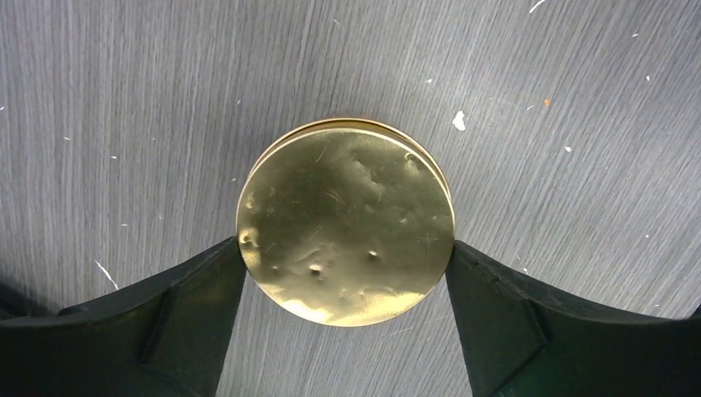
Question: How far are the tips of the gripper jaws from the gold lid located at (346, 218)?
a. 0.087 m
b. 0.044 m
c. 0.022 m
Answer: c

